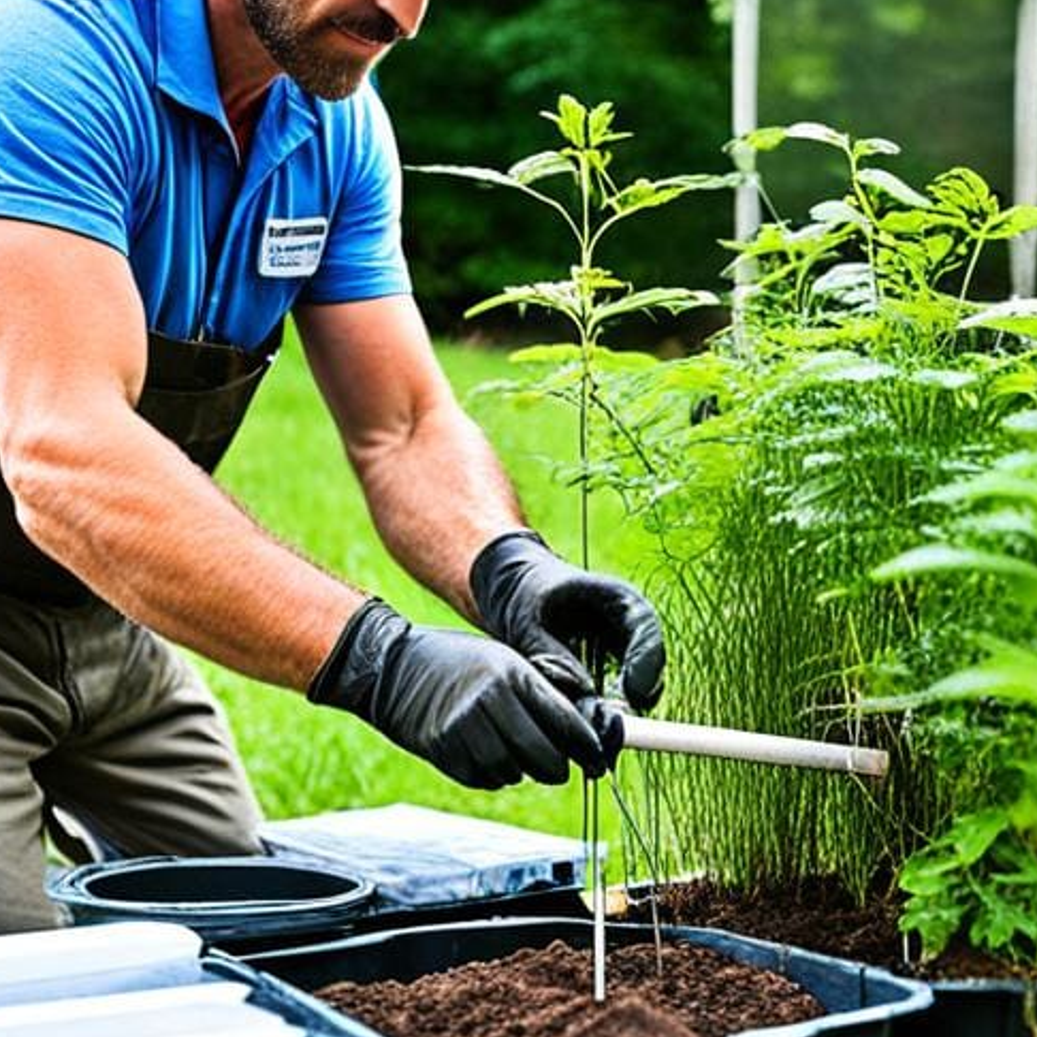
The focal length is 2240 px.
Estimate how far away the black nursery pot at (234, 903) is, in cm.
259.2
